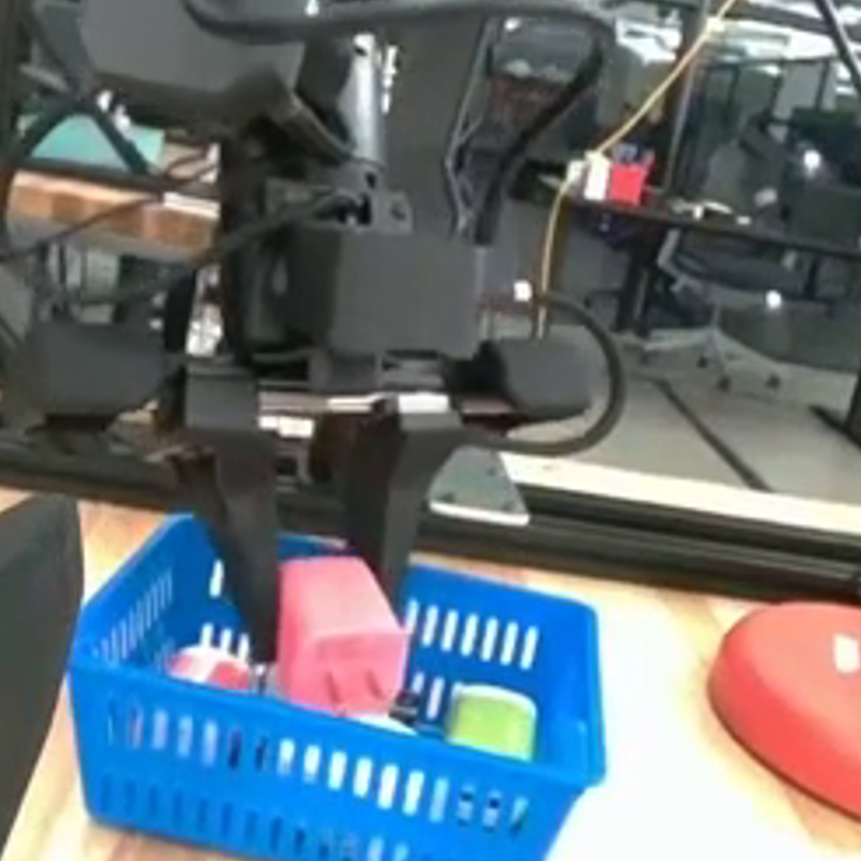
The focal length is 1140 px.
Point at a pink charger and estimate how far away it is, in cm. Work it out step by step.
Location: (341, 642)
Edges: (280, 631), (406, 640)
Size in the image = sqrt((406 - 280)^2 + (640 - 631)^2) = 126 px
Physical size ≈ 3.7 cm
Distance from the camera = focal length * physical size / size in the image = 1140 * 3.7 / 126 = 33.5 cm
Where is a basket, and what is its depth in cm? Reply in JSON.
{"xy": [390, 810], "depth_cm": 30.4}
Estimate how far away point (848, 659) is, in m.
0.46
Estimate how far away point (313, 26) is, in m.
0.29
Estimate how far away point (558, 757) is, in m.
0.34
